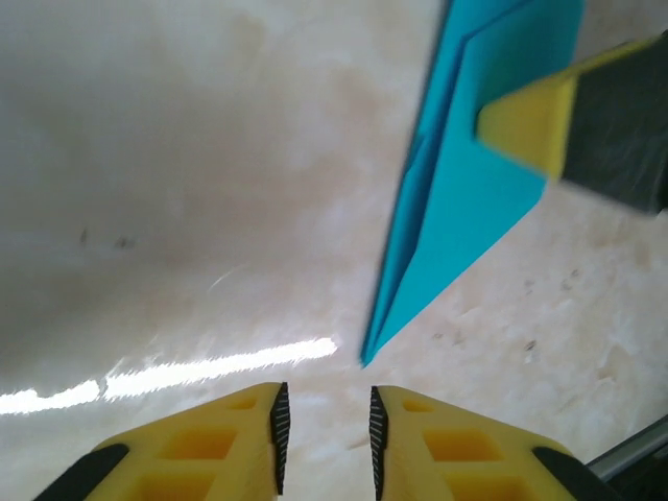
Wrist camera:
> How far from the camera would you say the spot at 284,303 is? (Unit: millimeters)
144 millimeters
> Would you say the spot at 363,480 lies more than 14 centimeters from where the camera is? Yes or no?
yes
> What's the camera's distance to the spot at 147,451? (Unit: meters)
0.062 meters
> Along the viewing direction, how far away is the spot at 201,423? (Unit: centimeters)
7.1 centimeters
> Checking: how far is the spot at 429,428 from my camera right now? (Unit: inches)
2.8 inches
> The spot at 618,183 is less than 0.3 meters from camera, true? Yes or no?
yes
